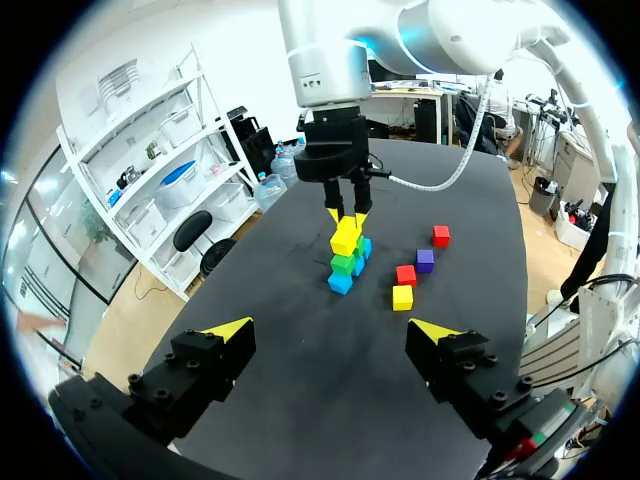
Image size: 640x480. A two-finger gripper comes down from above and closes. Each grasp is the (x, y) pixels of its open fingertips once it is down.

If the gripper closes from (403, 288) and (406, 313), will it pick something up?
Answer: Yes

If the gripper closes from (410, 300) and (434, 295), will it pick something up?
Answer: No

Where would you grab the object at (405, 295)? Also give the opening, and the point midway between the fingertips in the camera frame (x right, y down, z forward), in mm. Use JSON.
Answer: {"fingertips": [[386, 301], [417, 299]], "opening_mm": 52, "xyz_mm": [119, 92, 323]}

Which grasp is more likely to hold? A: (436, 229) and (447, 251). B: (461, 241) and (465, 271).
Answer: A

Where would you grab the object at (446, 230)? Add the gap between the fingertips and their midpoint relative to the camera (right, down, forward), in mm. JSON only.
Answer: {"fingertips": [[427, 239], [451, 240]], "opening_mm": 52, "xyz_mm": [222, -10, 382]}

